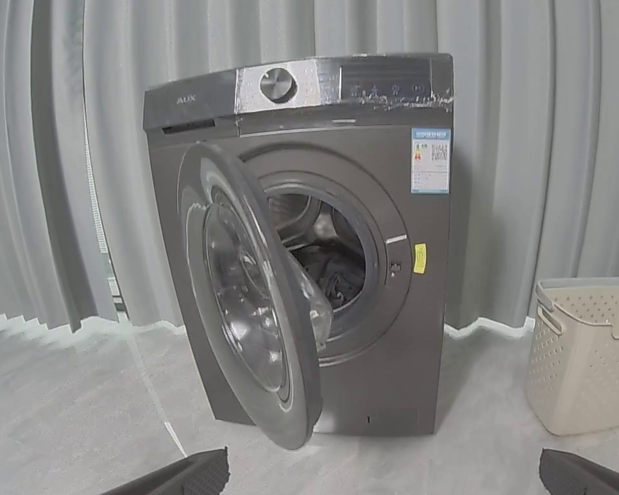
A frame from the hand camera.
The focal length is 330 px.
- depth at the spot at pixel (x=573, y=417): 58.0 cm.
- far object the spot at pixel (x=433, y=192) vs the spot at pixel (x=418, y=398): The spot at pixel (x=418, y=398).
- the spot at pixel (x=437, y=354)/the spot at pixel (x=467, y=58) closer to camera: The spot at pixel (x=437, y=354).
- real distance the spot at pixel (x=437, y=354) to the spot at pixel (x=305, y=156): 47.5 cm.
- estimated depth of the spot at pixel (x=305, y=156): 60.1 cm.
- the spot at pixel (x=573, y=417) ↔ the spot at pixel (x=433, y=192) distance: 65.6 cm.
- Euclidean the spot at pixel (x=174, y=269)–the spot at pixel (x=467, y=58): 103.9 cm.
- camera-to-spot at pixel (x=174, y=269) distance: 73.8 cm.
